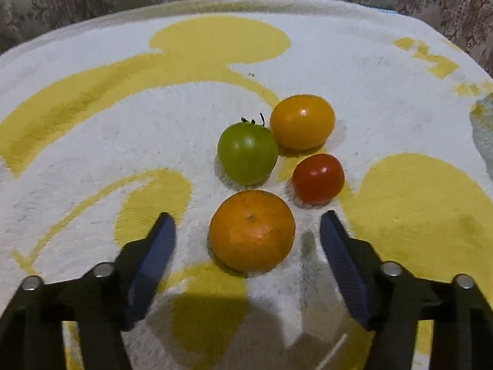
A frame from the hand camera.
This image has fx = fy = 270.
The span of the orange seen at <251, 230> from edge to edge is 3.7 centimeters.
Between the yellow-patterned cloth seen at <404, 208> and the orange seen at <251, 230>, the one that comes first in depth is the orange.
